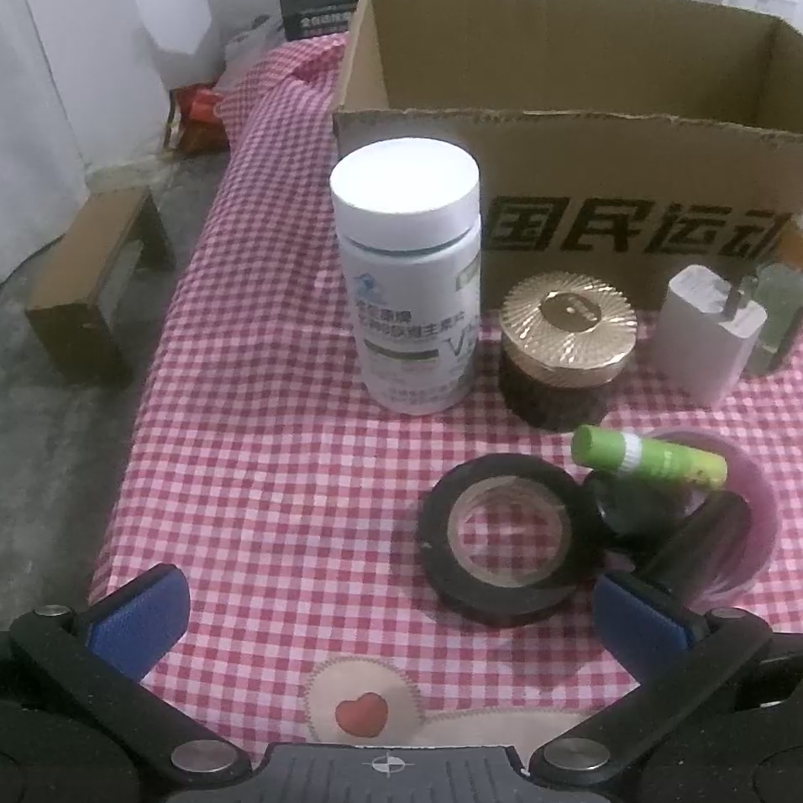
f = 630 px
Input: Taking the top-left corner as the origin, which would have the minimum y pixel coordinate, the white bottle at pixel (405, 196) or the black tape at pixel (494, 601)? Format: JSON
Output: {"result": "the white bottle"}
Input: Starting at the dropper bottle at pixel (788, 291) in the picture, which direction, left or right, leads horizontally to the black tape? Format: JSON
Output: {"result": "left"}
Input: To group a napkin with the cardboard box at pixel (642, 135), which side of the photo, left or right, should it be placed on? Format: JSON
Output: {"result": "right"}
Input: Which side of the black tape, right or left in the image, would need padding to protect it from a sideways knock against the dropper bottle at pixel (788, 291)? Format: JSON
Output: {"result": "right"}
